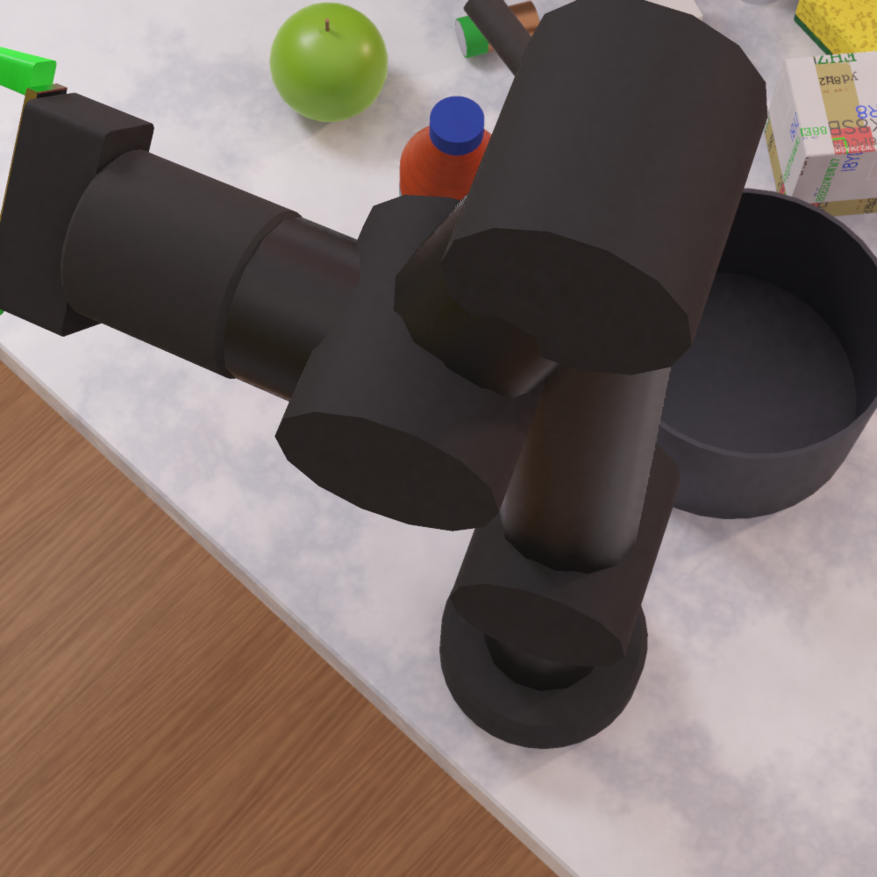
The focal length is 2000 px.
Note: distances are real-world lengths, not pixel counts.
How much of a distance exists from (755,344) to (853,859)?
31.3 cm

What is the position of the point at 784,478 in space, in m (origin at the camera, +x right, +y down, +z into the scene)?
(0.193, 0.022, 1.113)

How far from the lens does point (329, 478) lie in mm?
757

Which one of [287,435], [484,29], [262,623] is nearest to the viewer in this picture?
[287,435]

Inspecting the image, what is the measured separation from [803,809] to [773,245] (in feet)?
1.090

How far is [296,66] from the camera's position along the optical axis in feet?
3.996

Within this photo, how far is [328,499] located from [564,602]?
0.285 m

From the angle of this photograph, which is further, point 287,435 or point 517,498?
point 517,498

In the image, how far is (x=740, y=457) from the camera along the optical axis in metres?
1.080

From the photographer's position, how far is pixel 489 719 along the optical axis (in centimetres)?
108.3

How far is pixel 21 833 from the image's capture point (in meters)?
1.859

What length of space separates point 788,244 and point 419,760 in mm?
859

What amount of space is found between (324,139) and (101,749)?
0.831 metres

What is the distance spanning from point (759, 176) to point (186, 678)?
2.923 feet

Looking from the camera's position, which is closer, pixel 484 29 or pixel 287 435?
pixel 287 435

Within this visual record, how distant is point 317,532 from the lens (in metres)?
1.157

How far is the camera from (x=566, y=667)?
1.052 meters

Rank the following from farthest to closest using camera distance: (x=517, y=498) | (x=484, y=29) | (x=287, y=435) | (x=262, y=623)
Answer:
(x=262, y=623) → (x=484, y=29) → (x=517, y=498) → (x=287, y=435)

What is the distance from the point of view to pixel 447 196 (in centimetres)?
111.0

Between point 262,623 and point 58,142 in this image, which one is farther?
point 262,623

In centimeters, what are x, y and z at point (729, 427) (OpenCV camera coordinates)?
(17.3, -0.7, 118.7)

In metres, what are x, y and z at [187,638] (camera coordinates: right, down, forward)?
(-0.244, 0.195, 1.940)

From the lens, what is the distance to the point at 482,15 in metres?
1.162
